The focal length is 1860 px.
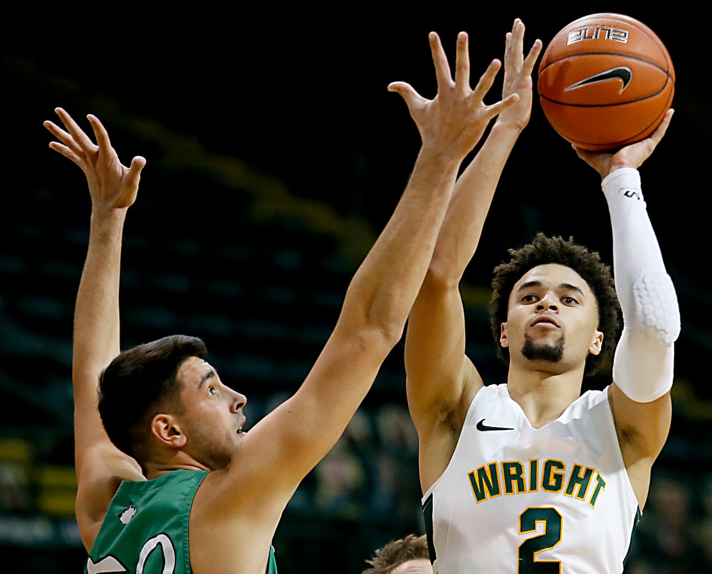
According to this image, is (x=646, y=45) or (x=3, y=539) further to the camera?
(x=3, y=539)

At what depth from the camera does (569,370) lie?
6.29 metres

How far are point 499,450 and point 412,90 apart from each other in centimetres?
151

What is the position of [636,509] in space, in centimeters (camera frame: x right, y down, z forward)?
(86, 69, 572)

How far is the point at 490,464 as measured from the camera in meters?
5.78

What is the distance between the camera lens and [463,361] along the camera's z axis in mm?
6254

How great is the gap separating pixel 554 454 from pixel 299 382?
1248cm

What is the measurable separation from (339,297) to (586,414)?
14782 millimetres

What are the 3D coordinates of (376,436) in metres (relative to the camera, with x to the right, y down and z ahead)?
(0.18, 1.35, 16.77)

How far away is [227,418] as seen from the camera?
18.7 ft

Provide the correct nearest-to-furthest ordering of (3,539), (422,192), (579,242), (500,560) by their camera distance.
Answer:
(422,192)
(500,560)
(3,539)
(579,242)

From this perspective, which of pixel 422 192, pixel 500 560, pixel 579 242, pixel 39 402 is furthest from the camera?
pixel 579 242

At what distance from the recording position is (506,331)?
6.52 metres

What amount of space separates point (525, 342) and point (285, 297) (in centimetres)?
1422

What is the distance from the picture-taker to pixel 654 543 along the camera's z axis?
16437 mm

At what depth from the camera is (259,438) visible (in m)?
5.08

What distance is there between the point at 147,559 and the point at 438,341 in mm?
1285

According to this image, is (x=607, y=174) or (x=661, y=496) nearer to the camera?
(x=607, y=174)

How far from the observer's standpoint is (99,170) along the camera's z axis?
7.02m

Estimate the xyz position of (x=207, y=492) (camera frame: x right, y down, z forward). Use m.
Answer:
(-0.42, 0.58, 5.24)

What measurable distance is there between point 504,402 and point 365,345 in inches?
60.4

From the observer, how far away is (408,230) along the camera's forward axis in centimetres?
464

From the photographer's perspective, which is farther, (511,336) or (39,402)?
(39,402)
